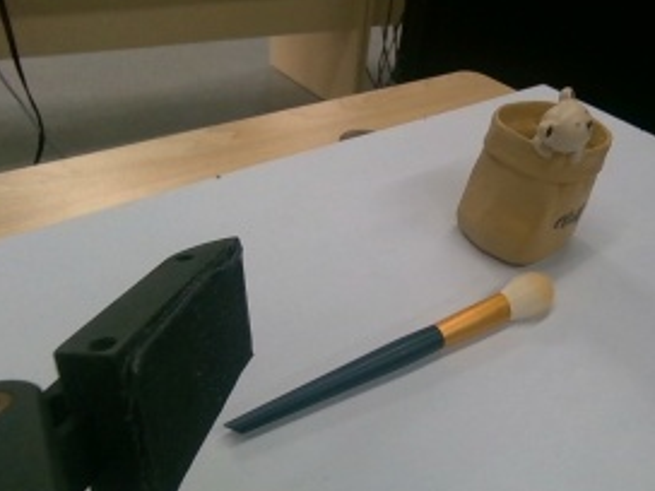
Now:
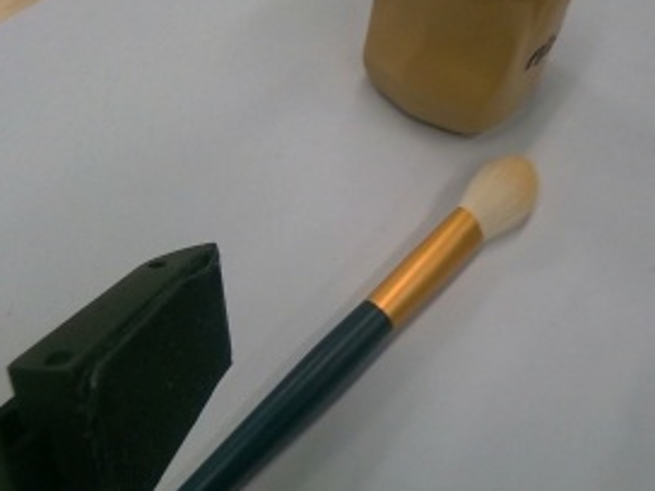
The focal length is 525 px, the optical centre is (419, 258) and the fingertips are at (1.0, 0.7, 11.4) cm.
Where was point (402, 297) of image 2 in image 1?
[454, 329]
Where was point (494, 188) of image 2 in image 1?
[524, 285]
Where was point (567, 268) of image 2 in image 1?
[567, 349]
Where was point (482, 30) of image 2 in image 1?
[527, 197]
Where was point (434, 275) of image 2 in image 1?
[475, 325]
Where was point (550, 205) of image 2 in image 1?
[563, 313]
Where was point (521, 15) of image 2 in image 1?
[550, 192]
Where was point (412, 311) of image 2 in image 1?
[457, 344]
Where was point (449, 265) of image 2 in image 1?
[485, 324]
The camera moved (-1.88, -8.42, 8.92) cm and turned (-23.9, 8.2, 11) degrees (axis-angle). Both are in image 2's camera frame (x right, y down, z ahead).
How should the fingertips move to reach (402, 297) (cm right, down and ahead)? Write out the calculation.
In image 1: (454, 329)
Lens distortion: small
Corrected for the turn = (454, 329) rotated by (23.9, -8.2, -11) degrees = (370, 106)
Parallax in y = 106 - 297 = -191 px
Pixels from centre = 106 - 258 = -152 px
Depth = (focal length · move down - pixels from centre · move ahead) / parallax = (525 · (-8.42) - (-152) · 8.92) / (-191) = (-4420.5 - (-1355.84)) / (-191) = -3064.66 / (-191) = 16.0 cm
Right of the camera = (x - centre x) · depth / focal length = (402 - 419) · 16.0 / 525 = -0.5 cm
Down from the camera = (y - centre y) · depth / focal length = (297 - 258) · 16.0 / 525 = 1.2 cm
From the fingertips = (right, down, depth) - fingertips = (-0.5, 1.2, 16.0) - (1.0, 0.7, 11.4) = (-1.5, 0.5, 4.6) cm
Would closing now pinch that exact spot? no
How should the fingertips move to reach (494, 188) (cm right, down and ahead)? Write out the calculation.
In image 1: (524, 285)
Lens distortion: small
Corrected for the turn = (524, 285) rotated by (23.9, -8.2, -11) degrees = (433, 45)
Parallax in y = 45 - 188 = -143 px
Pixels from centre = 45 - 258 = -213 px
Depth = (focal length · move down - pixels from centre · move ahead) / parallax = (525 · (-8.42) - (-213) · 8.92) / (-143) = (-4420.5 - (-1899.96)) / (-143) = -2520.54 / (-143) = 17.6 cm
Right of the camera = (x - centre x) · depth / focal length = (494 - 419) · 17.6 / 525 = 2.5 cm
Down from the camera = (y - centre y) · depth / focal length = (188 - 258) · 17.6 / 525 = -2.3 cm
From the fingertips = (right, down, depth) - fingertips = (2.5, -2.3, 17.6) - (1.0, 0.7, 11.4) = (1.5, -3.0, 6.2) cm
Would closing now pinch that exact spot? no
